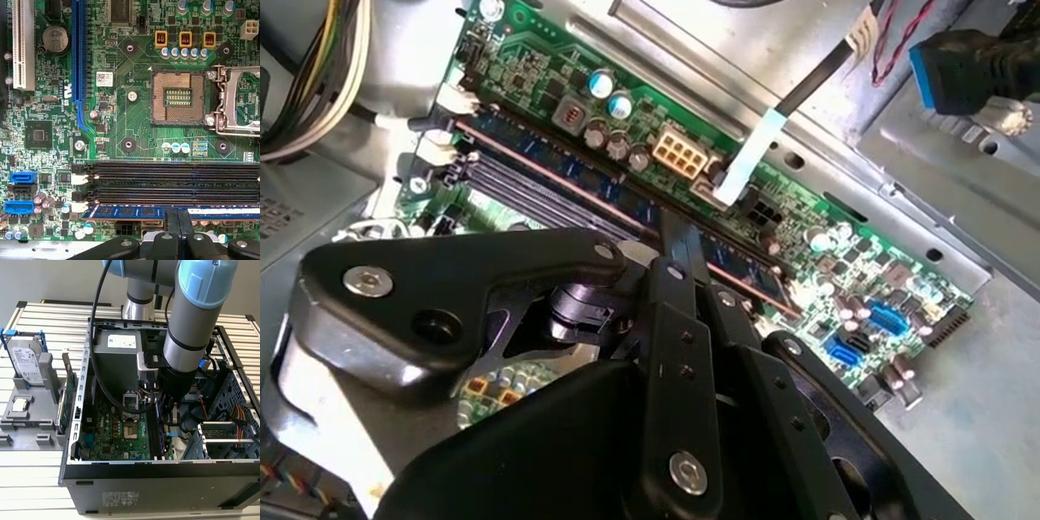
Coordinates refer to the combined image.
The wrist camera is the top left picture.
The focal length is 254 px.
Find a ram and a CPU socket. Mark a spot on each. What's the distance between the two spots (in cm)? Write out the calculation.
Ram: pixel (134, 211), depth ≈ 18.6 cm
CPU socket: pixel (176, 97), depth ≈ 19.9 cm
Offset across the image ≈ 9.1 cm
Depth offset = 19.9 - 18.6 = 1.3 cm
Distance = √(offset across the image² + depth offset²) = √(9.1² + 1.3²) = 9.2 cm
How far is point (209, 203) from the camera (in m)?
0.198
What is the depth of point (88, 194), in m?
0.193
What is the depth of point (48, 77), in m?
0.199
